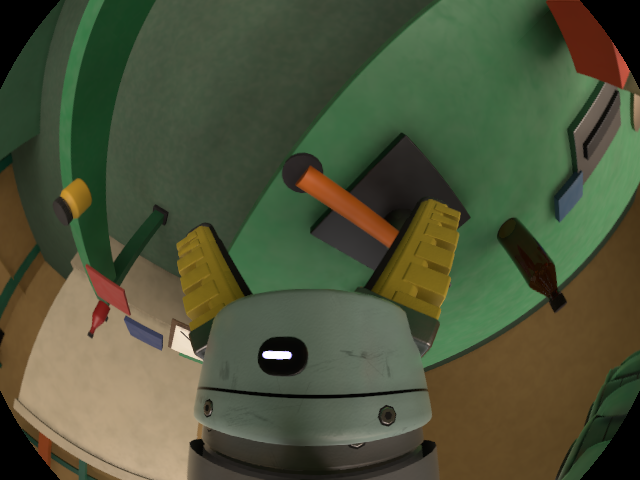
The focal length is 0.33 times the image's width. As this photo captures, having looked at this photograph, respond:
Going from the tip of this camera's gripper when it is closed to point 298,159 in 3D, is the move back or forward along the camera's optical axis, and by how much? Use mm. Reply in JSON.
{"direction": "forward", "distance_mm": 49}

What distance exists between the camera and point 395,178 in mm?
239

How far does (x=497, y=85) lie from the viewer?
157 millimetres

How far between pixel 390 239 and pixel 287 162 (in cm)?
12.6

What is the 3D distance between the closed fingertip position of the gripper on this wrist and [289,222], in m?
0.199

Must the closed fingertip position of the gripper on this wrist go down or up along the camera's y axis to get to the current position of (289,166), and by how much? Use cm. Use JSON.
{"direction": "up", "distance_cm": 5.6}

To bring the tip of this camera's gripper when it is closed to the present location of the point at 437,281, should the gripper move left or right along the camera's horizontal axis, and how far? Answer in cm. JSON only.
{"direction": "right", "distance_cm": 4.2}

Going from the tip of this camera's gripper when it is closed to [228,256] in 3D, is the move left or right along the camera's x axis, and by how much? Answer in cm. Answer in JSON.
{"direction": "left", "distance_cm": 3.7}

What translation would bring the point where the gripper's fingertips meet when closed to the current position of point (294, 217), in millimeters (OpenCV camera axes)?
(-33, -27, 187)

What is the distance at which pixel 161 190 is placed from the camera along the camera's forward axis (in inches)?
45.47

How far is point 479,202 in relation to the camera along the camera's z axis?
0.926 ft

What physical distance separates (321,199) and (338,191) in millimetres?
16

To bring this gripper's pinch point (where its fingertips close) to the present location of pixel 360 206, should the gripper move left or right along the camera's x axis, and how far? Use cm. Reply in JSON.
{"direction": "right", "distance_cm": 4.0}

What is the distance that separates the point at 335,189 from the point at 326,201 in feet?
0.043

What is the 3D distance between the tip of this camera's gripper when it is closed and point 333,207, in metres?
0.076

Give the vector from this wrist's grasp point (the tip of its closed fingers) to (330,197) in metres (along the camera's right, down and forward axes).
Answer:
(0.012, -0.031, 0.062)

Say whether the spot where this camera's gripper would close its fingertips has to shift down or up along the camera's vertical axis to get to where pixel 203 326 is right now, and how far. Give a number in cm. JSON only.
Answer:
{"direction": "down", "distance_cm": 3.3}

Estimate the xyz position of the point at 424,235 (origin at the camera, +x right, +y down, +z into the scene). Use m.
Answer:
(0.042, -0.002, 0.079)

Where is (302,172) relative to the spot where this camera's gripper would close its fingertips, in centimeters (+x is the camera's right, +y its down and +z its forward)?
(-1.2, -5.2, 5.7)

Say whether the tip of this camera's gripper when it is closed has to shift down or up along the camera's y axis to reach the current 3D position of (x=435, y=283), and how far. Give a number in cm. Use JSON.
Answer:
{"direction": "down", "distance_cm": 2.0}
